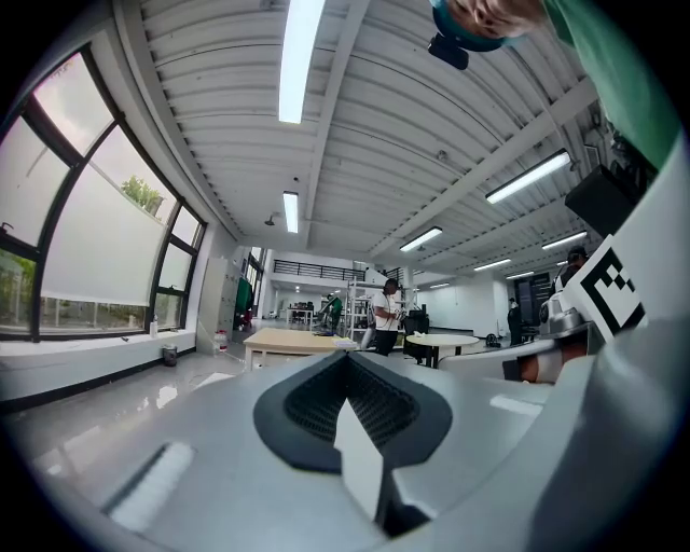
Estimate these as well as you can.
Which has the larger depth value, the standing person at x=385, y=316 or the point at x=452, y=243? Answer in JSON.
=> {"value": "point at x=452, y=243"}
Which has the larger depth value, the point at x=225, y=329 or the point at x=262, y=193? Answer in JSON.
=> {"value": "point at x=225, y=329"}
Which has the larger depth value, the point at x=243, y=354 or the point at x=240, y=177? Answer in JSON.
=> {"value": "point at x=243, y=354"}
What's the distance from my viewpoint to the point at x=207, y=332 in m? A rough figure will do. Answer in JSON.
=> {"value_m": 2.4}
